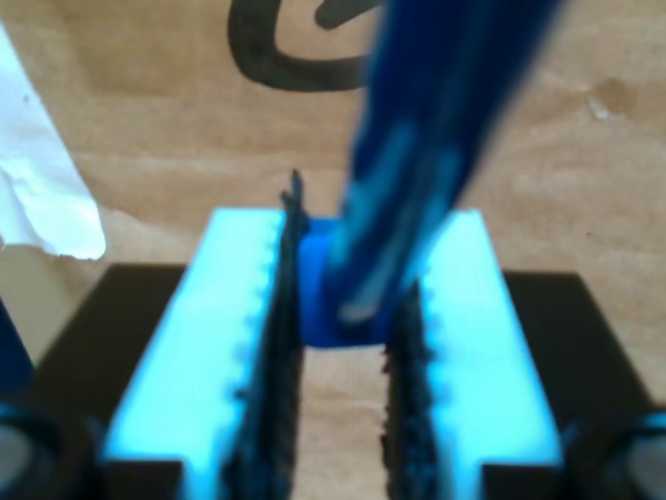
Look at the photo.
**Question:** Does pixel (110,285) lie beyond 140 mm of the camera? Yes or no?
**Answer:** no

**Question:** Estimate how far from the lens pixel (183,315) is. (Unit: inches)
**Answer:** 3.4

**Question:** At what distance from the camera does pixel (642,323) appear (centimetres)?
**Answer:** 30.3

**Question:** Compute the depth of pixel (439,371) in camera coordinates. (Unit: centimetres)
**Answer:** 7.7

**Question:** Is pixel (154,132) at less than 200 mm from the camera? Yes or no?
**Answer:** no

